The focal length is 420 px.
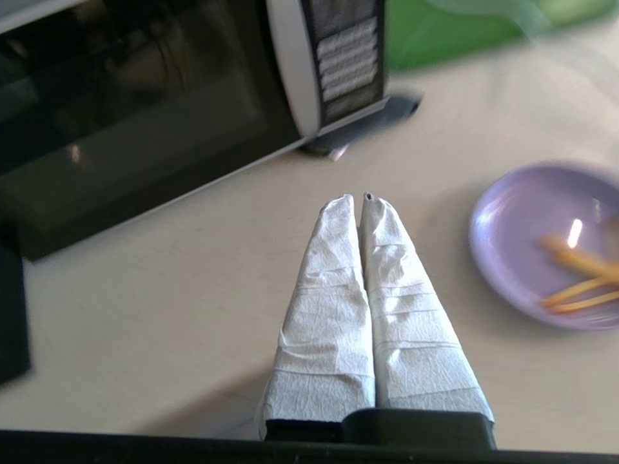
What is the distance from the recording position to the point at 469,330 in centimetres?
42.6

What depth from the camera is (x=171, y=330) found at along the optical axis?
46.9cm

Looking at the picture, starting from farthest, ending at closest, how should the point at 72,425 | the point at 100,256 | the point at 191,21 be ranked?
the point at 100,256 → the point at 72,425 → the point at 191,21

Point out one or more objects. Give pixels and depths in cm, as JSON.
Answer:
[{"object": "microwave", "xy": [95, 109], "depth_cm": 37.9}]

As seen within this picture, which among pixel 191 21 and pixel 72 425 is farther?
pixel 72 425

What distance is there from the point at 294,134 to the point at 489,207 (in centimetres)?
24.5

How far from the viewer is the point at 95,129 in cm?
39.4

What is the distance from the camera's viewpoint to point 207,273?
49.6cm

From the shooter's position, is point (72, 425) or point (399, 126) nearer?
point (72, 425)

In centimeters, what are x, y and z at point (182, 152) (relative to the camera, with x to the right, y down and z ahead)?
(-14.0, -8.8, 45.8)

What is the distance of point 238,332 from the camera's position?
1.501 ft

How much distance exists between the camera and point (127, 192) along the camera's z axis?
0.466 meters

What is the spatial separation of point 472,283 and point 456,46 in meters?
0.362

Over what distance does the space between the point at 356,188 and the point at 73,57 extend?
1.070 ft

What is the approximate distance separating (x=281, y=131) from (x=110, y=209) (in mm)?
217

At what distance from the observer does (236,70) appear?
0.408 metres

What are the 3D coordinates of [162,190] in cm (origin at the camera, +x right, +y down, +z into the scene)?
(-17.2, -4.9, 48.7)

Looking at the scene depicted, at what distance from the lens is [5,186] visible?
400 millimetres
